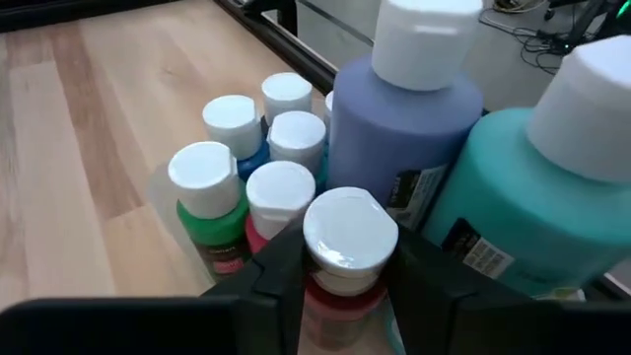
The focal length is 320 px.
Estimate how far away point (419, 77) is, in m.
0.090
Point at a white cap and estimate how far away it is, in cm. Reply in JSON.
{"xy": [579, 126], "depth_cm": 6.7}
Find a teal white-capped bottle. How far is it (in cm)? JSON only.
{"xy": [530, 216], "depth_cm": 7.3}
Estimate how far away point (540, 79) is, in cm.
208.5
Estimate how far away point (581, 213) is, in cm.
7.0
